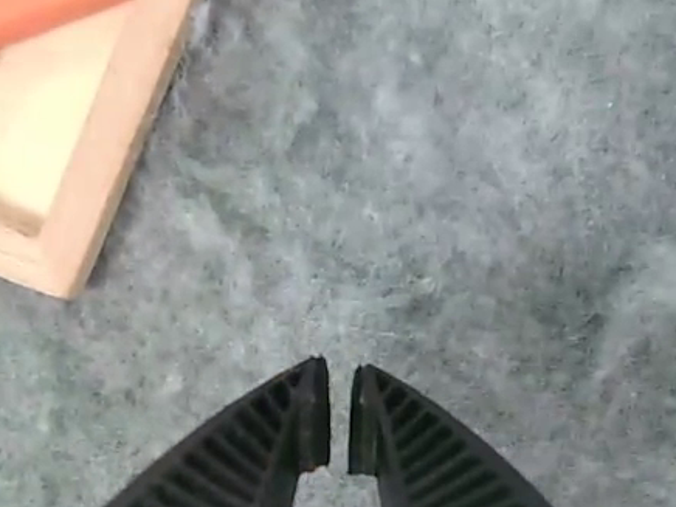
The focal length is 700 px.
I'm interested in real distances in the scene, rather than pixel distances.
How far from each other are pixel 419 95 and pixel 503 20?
0.024 m

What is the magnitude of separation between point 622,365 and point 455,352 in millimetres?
38

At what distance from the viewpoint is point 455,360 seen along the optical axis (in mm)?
154

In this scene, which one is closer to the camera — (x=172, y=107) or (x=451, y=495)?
(x=451, y=495)

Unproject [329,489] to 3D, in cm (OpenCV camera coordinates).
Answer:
(-0.2, 5.3, 15.5)

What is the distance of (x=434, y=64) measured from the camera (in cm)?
15.1

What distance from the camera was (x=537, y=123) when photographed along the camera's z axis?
152mm

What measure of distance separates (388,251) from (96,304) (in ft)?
0.208

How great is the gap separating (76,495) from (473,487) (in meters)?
0.097

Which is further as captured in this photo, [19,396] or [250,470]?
[19,396]

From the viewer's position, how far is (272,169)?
0.498ft

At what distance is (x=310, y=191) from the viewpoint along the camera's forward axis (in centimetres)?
15.2

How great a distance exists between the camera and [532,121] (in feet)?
0.498

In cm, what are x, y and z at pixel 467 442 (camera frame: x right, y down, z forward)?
(2.0, 2.9, 10.7)

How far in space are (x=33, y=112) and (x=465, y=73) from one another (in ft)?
0.296

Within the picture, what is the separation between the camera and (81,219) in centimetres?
14.5

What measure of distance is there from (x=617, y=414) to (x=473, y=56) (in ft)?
0.284

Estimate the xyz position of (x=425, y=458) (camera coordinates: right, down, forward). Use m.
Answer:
(0.013, 0.031, 0.105)

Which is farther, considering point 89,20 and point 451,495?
point 89,20

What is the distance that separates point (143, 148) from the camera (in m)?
0.151

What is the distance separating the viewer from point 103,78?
14.5cm
